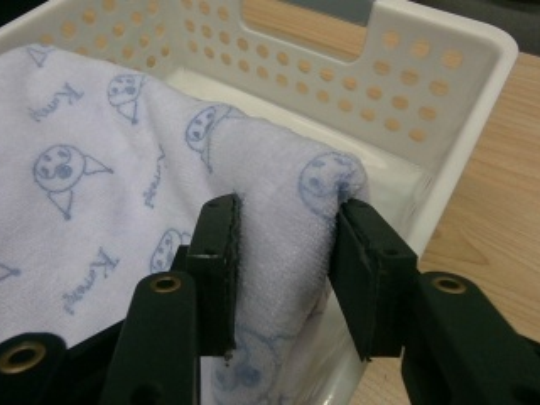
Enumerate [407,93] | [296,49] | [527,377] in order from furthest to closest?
[296,49], [407,93], [527,377]

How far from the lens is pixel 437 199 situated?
111 millimetres

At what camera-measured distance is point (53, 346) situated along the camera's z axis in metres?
0.053

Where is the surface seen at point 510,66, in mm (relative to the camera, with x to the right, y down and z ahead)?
(93, -53, 146)

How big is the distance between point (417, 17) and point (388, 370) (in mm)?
157

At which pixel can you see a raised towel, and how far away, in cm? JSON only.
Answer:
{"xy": [64, 186], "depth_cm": 12.7}

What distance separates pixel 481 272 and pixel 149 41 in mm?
242

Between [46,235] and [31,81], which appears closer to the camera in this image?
[46,235]

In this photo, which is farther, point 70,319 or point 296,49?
point 296,49

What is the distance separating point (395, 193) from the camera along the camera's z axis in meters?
0.209

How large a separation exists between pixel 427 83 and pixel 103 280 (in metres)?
0.170

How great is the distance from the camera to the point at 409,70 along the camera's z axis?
0.184m

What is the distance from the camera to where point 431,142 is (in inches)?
7.97

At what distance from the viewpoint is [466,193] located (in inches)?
8.35

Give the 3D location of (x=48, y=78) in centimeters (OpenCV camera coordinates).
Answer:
(-9.4, -5.3, 15.1)

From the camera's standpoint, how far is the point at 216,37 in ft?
0.780

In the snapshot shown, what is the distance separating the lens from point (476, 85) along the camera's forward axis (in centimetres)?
16.6

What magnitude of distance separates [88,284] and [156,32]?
191 millimetres
